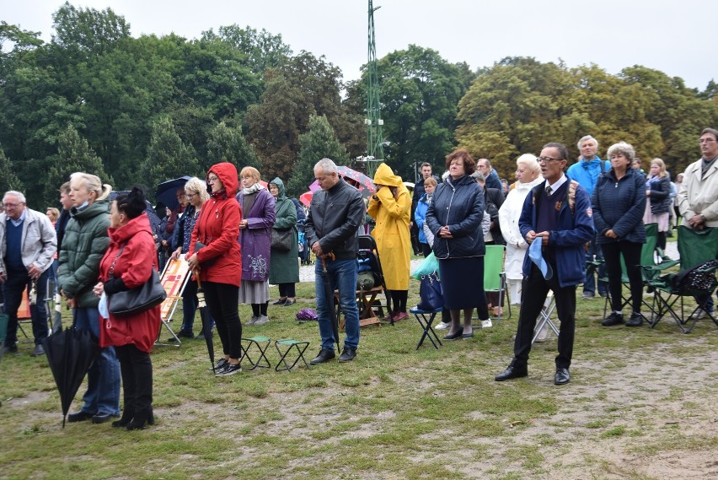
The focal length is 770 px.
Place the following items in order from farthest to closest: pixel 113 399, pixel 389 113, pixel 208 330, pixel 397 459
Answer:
pixel 389 113, pixel 208 330, pixel 113 399, pixel 397 459

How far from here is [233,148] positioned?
169ft

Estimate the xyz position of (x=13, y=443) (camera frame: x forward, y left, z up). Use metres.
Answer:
(5.89, 2.66, -1.56)

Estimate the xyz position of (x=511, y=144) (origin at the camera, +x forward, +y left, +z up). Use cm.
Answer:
(5188, -1030, 645)

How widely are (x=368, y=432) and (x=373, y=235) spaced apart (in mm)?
5643

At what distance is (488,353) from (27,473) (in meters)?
4.91

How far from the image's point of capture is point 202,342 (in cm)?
1006

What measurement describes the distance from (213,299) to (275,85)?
50.3 metres

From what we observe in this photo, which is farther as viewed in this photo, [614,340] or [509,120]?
[509,120]

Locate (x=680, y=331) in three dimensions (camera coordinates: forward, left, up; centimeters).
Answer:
(909, -382, -109)

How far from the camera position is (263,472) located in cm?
490

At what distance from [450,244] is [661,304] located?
3.31 meters

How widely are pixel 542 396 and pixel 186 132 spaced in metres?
54.3

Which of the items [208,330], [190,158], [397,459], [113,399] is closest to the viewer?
[397,459]

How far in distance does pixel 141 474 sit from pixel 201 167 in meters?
51.5

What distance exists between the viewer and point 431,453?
5094 mm

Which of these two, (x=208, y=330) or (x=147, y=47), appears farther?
(x=147, y=47)

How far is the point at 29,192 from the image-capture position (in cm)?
5084

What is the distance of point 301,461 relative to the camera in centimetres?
510

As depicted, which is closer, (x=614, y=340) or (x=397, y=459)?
(x=397, y=459)

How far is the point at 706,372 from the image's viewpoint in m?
7.00

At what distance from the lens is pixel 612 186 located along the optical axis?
9547 mm

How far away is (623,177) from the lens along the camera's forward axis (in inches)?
373
